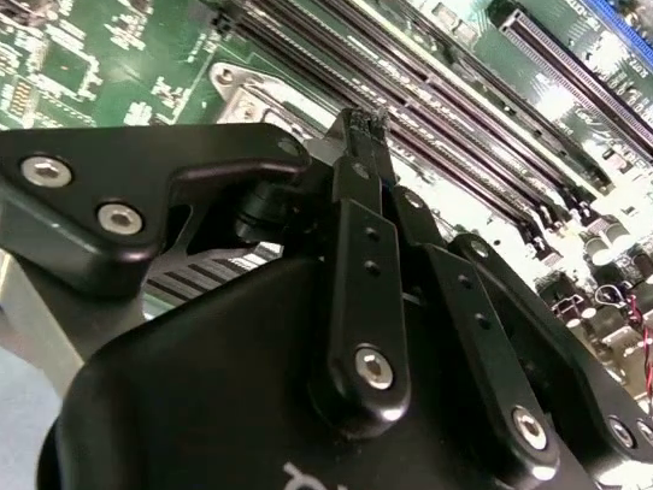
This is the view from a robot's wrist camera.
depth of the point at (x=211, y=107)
~6.5 inches
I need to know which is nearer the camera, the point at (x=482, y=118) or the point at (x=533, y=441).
the point at (x=533, y=441)
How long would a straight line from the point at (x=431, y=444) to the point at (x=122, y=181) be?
~2.6 inches
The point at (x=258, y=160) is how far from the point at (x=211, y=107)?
~2.7 inches
